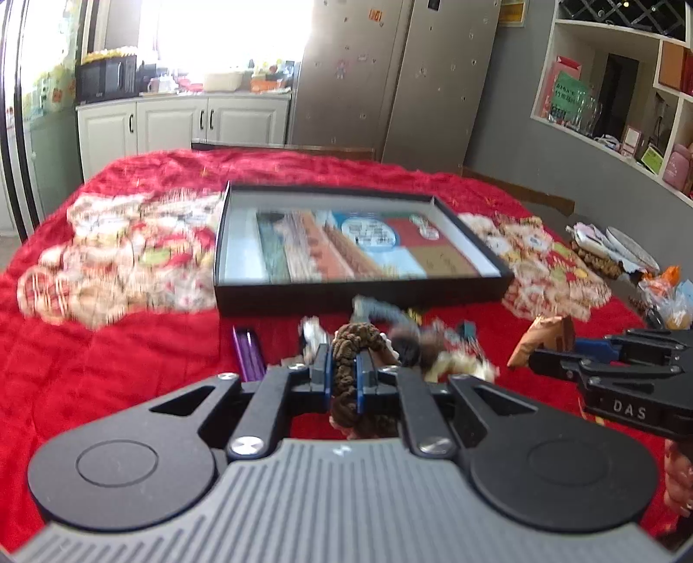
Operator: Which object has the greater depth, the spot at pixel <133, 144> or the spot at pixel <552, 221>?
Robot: spot at pixel <133, 144>
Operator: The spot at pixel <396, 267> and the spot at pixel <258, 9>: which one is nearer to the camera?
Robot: spot at pixel <396, 267>
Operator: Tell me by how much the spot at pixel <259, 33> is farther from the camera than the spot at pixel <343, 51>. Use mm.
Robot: 443
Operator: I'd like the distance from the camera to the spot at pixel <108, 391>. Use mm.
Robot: 183
